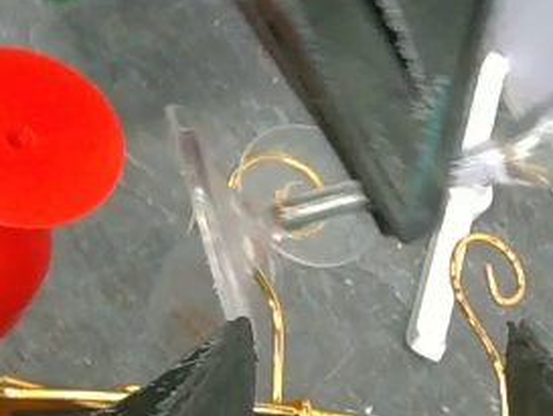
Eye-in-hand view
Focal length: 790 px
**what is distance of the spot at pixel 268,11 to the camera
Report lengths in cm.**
Depth: 18.5 cm.

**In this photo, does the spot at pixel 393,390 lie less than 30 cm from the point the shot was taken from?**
no

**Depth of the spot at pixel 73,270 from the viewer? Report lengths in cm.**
Depth: 59.0 cm.

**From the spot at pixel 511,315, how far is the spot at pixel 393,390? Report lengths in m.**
0.159 m

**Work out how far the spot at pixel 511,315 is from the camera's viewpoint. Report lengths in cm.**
72.9 cm or so.

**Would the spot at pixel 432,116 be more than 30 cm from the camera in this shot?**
no

